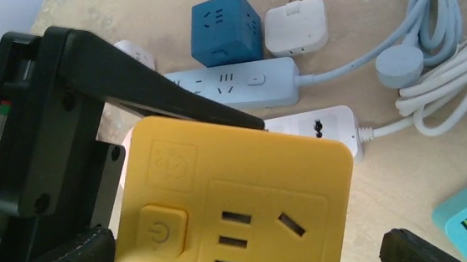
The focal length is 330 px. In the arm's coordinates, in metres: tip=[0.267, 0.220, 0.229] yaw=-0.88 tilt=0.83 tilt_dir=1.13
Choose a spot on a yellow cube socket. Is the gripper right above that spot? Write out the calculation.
Yellow cube socket: pixel (254, 212)
Going straight down, the gripper lands at: (248, 247)
Error right in the image ≈ 0.008 m
Error up in the image ≈ 0.009 m
Image right, in the arm's axes = (cos(yaw), sin(yaw)) = (cos(-0.88), sin(-0.88)) = (0.637, -0.771)
Image up, in the arm's axes = (-sin(yaw), cos(yaw)) = (0.771, 0.637)
Move = error right × image right + error up × image up = 0.008 × (0.637, -0.771) + 0.009 × (0.771, 0.637) = (0.012, 0.000) m
Goal = tip + move = (0.267, 0.220) + (0.012, 0.000) = (0.279, 0.220) m
Length of the move = √(0.012² + 0.000²) = 0.012 m
Lined up (within 0.02 m)? 0.012 < 0.02, so yes
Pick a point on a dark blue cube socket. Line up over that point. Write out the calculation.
Dark blue cube socket: pixel (221, 28)
Going straight down, the gripper lands at: (248, 247)
Error right in the image ≈ -0.103 m
Error up in the image ≈ 0.195 m
Image right, in the arm's axes = (cos(yaw), sin(yaw)) = (cos(-0.88), sin(-0.88)) = (0.637, -0.771)
Image up, in the arm's axes = (-sin(yaw), cos(yaw)) = (0.771, 0.637)
Move = error right × image right + error up × image up = -0.103 × (0.637, -0.771) + 0.195 × (0.771, 0.637) = (0.085, 0.204) m
Goal = tip + move = (0.267, 0.220) + (0.085, 0.204) = (0.352, 0.424) m
Length of the move = √(0.085² + 0.204²) = 0.221 m
Lined up before moving (within 0.02 m)? 0.221 ≥ 0.02, so no
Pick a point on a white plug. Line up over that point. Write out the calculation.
White plug: pixel (296, 26)
Going straight down, the gripper lands at: (248, 247)
Error right in the image ≈ -0.039 m, after correcting for the viewing angle (in raw pixels, the point is right of the landing spot)
Error up in the image ≈ 0.205 m
Image right, in the arm's axes = (cos(yaw), sin(yaw)) = (cos(-0.88), sin(-0.88)) = (0.637, -0.771)
Image up, in the arm's axes = (-sin(yaw), cos(yaw)) = (0.771, 0.637)
Move = error right × image right + error up × image up = -0.039 × (0.637, -0.771) + 0.205 × (0.771, 0.637) = (0.133, 0.161) m
Goal = tip + move = (0.267, 0.220) + (0.133, 0.161) = (0.400, 0.381) m
Length of the move = √(0.133² + 0.161²) = 0.209 m
Lined up before moving (within 0.02 m)? 0.209 ≥ 0.02, so no
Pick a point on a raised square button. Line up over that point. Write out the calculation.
Raised square button: pixel (163, 229)
Going straight down, the gripper lands at: (248, 247)
Error right in the image ≈ -0.015 m
Error up in the image ≈ 0.004 m
Image right, in the arm's axes = (cos(yaw), sin(yaw)) = (cos(-0.88), sin(-0.88)) = (0.637, -0.771)
Image up, in the arm's axes = (-sin(yaw), cos(yaw)) = (0.771, 0.637)
Move = error right × image right + error up × image up = -0.015 × (0.637, -0.771) + 0.004 × (0.771, 0.637) = (-0.006, 0.014) m
Goal = tip + move = (0.267, 0.220) + (-0.006, 0.014) = (0.261, 0.234) m
Length of the move = √((-0.006)² + 0.014²) = 0.015 m
Lined up before moving (within 0.02 m)? 0.015 < 0.02, so yes
